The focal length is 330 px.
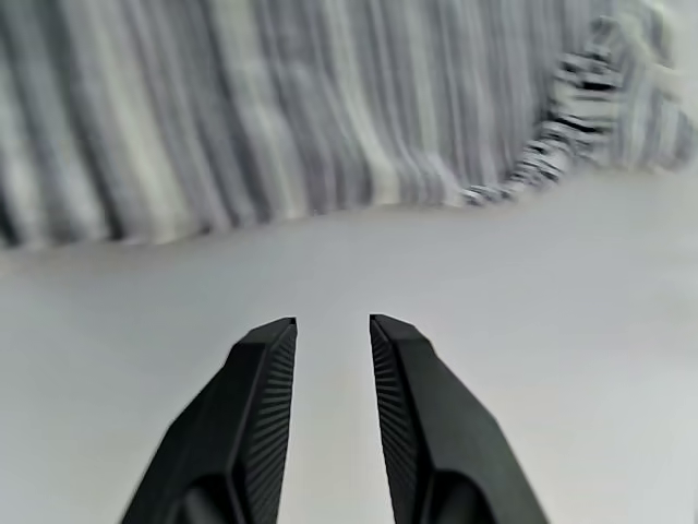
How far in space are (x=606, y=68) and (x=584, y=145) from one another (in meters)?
0.053

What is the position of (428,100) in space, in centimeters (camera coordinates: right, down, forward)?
(4.4, -10.1, 18.1)

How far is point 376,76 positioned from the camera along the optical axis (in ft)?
0.547

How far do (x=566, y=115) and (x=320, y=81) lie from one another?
0.164 meters

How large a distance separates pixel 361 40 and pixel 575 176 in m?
0.171

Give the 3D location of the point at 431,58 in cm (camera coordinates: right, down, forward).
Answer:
(4.5, -12.0, 17.6)

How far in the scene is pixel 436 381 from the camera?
0.217 feet

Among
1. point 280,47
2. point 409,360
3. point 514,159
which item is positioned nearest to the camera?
point 409,360

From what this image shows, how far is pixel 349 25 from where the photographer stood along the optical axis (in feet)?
0.504

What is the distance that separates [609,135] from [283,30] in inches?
8.67

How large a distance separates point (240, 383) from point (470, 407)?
4.4 centimetres

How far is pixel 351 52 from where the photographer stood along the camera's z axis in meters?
0.158

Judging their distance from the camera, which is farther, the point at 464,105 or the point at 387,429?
the point at 464,105

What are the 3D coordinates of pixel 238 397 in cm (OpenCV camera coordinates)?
(-2.0, 2.1, 6.2)

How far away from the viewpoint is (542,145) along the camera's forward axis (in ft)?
0.691

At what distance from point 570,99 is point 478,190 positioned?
0.089m

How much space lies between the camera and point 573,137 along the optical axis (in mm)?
214

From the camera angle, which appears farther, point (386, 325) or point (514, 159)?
point (514, 159)

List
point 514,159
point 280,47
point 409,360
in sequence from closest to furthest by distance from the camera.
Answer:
1. point 409,360
2. point 280,47
3. point 514,159

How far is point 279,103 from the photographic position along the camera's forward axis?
0.148 metres

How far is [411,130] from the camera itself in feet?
0.594

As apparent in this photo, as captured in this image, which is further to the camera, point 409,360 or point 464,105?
point 464,105

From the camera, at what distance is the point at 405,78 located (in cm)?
17.3
